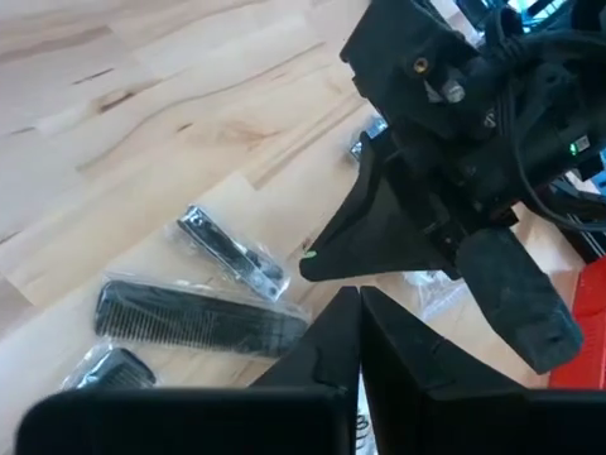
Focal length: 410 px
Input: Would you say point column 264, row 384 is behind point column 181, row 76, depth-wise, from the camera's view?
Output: no
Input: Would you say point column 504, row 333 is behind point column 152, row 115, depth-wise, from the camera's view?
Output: no
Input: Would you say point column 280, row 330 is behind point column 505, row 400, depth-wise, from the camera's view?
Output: yes
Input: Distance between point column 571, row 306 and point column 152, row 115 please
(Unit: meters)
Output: roughly 0.484 m
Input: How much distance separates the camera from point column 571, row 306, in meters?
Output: Somewhere near 0.460 m.
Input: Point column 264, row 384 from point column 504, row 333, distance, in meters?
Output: roughly 0.095 m
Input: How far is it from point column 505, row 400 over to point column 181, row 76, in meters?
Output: 0.313 m
